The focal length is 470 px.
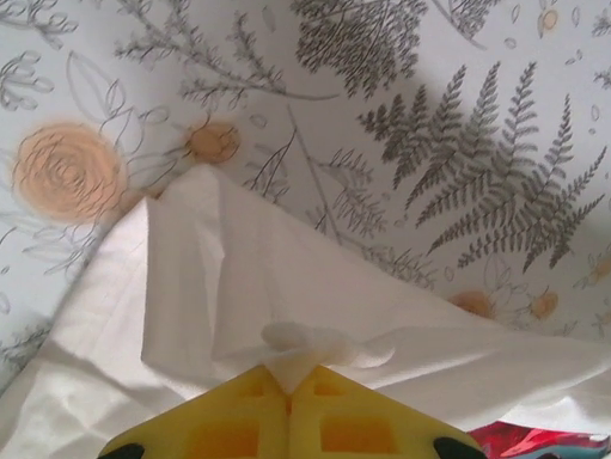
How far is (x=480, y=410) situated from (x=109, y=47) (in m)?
0.202

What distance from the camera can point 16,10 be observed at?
0.483 ft

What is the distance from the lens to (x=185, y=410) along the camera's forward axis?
2.88 inches

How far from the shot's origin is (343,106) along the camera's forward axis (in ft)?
0.648

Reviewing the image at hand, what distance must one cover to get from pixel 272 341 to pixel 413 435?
0.033 meters

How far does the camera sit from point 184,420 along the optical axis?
71 millimetres

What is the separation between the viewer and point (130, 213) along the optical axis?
18.4 centimetres

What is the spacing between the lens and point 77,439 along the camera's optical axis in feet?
0.659

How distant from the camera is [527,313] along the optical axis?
0.284m

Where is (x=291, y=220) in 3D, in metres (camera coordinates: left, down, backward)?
(0.006, -0.004, -0.205)

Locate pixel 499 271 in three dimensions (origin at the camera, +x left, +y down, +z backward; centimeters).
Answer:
(-10.7, 2.3, -26.3)

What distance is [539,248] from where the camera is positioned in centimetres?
26.6

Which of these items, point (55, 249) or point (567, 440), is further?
point (567, 440)

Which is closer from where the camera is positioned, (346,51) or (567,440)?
(346,51)

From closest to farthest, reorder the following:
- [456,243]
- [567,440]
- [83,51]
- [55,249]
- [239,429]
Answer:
[239,429] < [83,51] < [55,249] < [456,243] < [567,440]

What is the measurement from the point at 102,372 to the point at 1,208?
0.084 m

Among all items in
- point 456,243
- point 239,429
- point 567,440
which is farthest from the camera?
point 567,440

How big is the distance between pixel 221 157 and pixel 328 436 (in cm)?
13.7

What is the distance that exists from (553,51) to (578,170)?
0.222ft

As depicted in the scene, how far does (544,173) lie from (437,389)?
132mm

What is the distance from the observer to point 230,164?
0.191m

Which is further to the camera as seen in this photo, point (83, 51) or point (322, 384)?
point (83, 51)

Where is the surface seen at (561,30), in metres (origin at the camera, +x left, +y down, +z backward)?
(-0.118, -0.092, -0.217)
